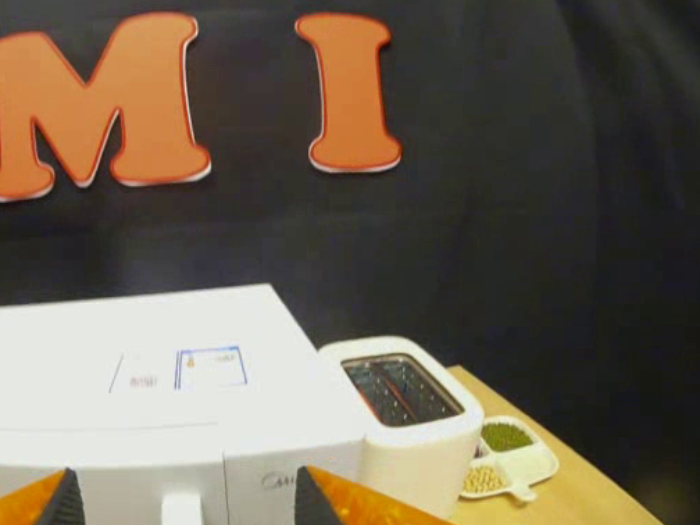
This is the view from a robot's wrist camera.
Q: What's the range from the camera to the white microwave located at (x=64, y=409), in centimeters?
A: 18.8 centimeters.
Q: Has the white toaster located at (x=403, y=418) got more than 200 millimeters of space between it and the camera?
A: Yes.
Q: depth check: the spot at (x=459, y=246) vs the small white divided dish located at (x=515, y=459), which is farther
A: The spot at (x=459, y=246).
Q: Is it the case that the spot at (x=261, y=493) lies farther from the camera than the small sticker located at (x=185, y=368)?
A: No.
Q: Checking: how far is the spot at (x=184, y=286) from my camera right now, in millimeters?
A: 638 millimeters.
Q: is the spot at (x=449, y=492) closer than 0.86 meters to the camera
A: Yes.
